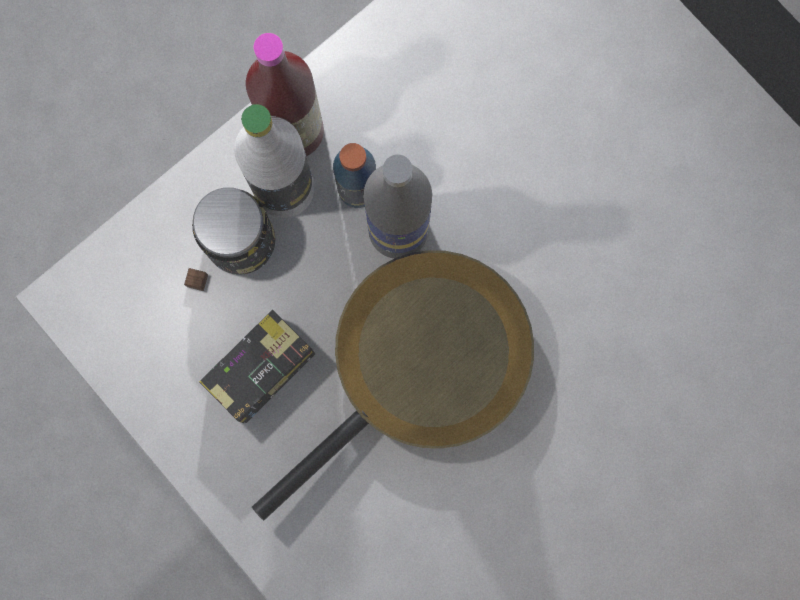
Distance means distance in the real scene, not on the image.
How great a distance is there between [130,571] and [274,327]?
3.354 ft

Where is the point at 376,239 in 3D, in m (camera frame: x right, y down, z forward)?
(-0.028, -0.072, 1.439)

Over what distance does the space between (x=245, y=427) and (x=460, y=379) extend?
0.888 feet

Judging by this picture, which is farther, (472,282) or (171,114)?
(171,114)

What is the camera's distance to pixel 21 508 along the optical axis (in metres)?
2.275

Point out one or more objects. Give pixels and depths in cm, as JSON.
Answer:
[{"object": "pan", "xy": [424, 358], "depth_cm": 148.8}, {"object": "box", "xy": [257, 367], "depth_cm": 141.9}]

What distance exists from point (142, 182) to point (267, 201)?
100.1 cm

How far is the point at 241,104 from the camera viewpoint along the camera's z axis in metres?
2.389

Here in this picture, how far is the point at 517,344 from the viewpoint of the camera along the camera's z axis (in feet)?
4.837

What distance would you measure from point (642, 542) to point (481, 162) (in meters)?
0.510

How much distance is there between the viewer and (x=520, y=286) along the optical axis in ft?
4.938

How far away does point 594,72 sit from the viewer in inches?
60.83

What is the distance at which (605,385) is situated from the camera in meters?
1.487

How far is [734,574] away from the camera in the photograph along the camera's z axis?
1.454 metres

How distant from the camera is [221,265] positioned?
57.11 inches

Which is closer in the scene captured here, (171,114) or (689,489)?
(689,489)

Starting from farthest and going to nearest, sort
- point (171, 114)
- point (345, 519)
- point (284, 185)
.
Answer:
point (171, 114)
point (345, 519)
point (284, 185)

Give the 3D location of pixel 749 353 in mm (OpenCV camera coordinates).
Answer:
(433, 66, 1492)
